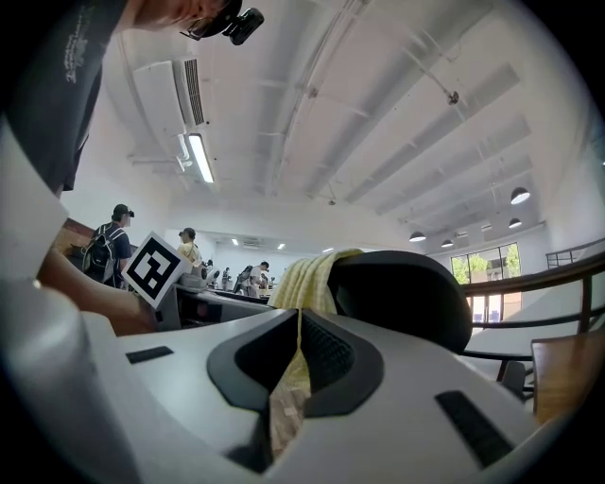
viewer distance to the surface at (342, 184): 159.5 inches
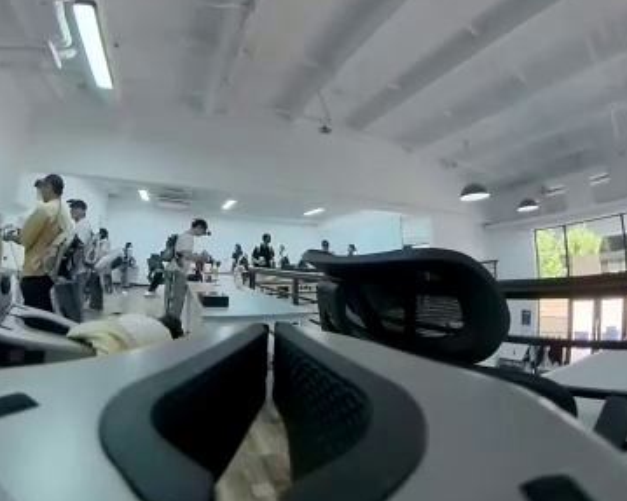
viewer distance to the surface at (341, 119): 182.6 inches
